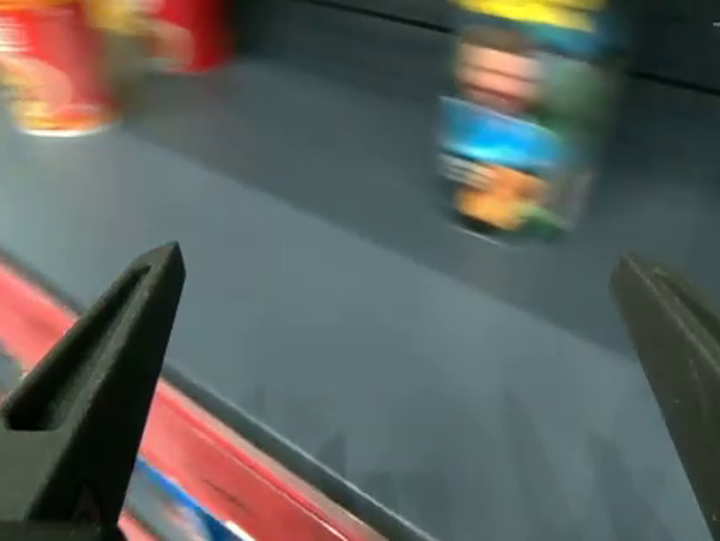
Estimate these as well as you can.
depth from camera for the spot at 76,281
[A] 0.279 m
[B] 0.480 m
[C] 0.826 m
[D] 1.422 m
A
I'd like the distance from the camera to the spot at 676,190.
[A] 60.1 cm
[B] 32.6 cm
B
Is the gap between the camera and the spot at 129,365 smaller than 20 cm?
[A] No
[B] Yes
B
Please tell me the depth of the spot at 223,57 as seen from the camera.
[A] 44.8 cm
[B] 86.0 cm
A
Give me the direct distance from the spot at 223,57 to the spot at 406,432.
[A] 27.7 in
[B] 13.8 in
B
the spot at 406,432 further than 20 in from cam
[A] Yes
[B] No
B
